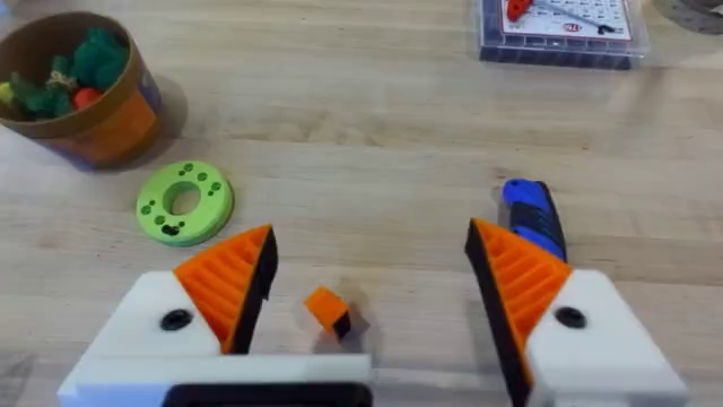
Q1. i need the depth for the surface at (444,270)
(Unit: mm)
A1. 397 millimetres

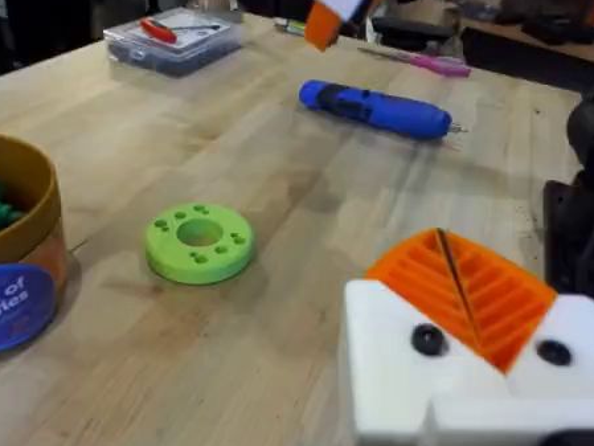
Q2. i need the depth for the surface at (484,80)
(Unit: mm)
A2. 856 millimetres

